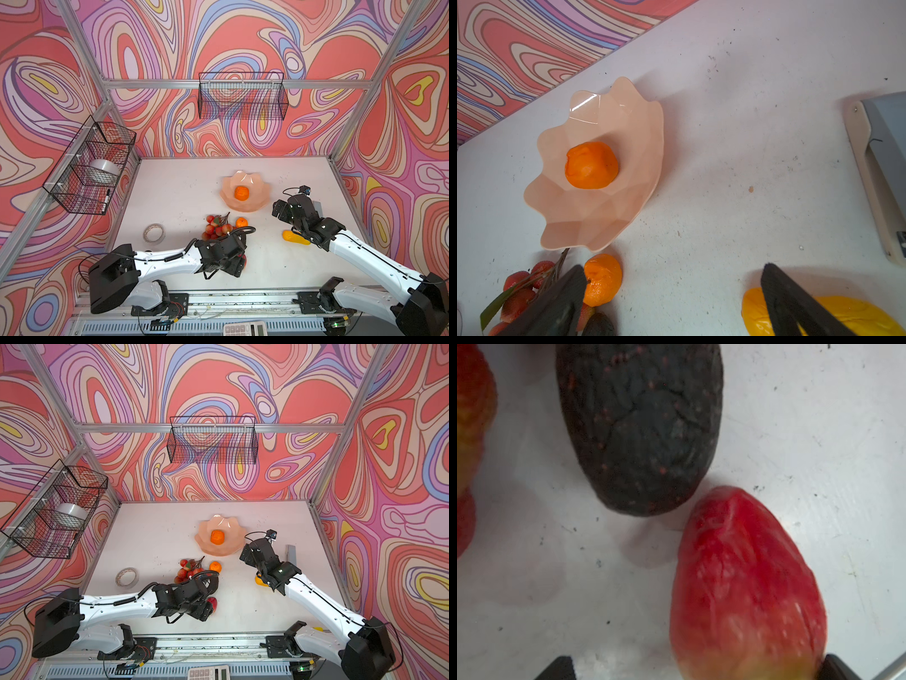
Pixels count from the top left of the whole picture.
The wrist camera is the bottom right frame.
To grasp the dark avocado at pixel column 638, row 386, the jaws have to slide left.
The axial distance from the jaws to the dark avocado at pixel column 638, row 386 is 1.4cm.
